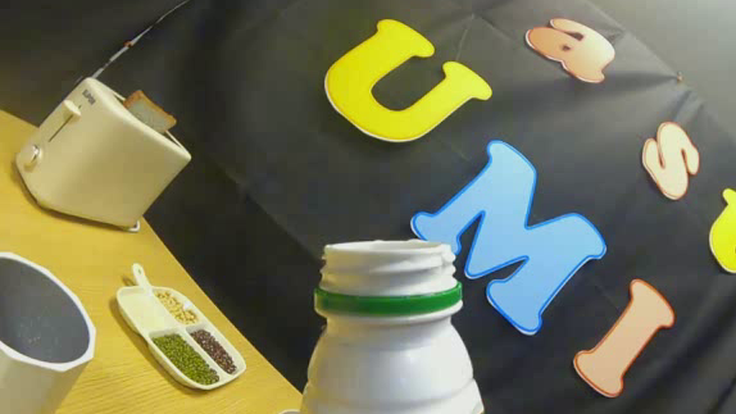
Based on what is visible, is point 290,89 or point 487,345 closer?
point 487,345

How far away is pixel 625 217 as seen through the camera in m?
0.817

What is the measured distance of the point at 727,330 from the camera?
0.709m

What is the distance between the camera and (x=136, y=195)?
655 mm

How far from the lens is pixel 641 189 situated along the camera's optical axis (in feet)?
2.736

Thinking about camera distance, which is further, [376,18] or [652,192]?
[376,18]

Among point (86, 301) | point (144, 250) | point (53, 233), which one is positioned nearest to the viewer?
point (86, 301)

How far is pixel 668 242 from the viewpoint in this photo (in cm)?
79.3

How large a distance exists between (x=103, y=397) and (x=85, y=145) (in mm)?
418

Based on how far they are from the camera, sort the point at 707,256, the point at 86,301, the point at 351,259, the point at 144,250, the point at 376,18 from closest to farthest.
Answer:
the point at 351,259 < the point at 86,301 < the point at 144,250 < the point at 707,256 < the point at 376,18

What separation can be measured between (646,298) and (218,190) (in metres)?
0.991

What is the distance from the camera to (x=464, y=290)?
79.5cm

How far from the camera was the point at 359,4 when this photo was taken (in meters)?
1.044

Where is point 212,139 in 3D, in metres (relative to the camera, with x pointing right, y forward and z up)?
(-0.366, 0.942, 0.196)

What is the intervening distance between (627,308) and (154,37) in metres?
1.498

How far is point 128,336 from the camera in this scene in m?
0.378

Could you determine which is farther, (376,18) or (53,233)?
(376,18)

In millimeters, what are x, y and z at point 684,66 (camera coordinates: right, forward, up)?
(926, 949, 560)

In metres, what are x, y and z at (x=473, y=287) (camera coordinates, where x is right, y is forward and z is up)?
(0.209, 0.795, -0.179)

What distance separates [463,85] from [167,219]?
0.762 m

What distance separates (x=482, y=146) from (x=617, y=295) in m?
0.472

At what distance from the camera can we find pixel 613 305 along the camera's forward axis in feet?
2.505

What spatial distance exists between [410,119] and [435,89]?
11.3 centimetres
